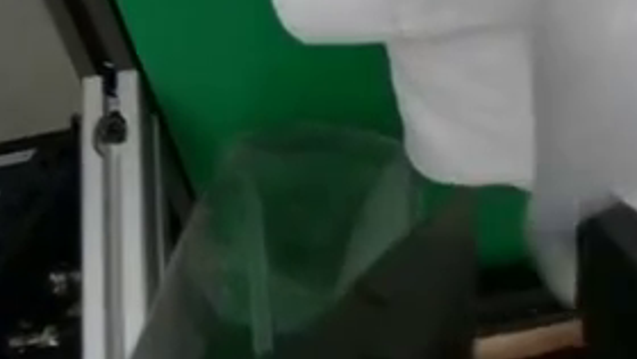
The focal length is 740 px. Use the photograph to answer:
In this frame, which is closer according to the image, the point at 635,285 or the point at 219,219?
the point at 635,285

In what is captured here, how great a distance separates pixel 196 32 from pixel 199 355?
102 millimetres

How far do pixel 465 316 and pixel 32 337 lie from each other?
28.7 centimetres

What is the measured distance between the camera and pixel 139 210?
253 millimetres

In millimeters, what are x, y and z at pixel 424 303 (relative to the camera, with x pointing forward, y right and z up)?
(69, 10, -11)

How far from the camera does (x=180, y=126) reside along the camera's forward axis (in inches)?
10.68

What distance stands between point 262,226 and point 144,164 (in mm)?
44

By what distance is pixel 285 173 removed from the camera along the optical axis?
26.1cm

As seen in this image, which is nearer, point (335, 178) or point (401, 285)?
point (401, 285)

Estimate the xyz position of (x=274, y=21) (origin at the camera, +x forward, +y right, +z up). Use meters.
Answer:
(0.249, -0.014, 0.053)

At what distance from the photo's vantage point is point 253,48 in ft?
0.837

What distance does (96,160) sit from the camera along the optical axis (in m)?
0.258

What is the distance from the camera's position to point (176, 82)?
0.262 metres

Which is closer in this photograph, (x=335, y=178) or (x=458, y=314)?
(x=458, y=314)

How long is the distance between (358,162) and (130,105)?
0.078 metres

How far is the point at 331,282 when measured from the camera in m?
0.247

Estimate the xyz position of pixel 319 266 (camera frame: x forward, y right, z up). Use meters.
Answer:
(0.249, 0.002, -0.028)

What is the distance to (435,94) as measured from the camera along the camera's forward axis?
19.8cm

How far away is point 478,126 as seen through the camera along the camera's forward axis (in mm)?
203

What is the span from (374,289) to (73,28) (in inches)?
8.21
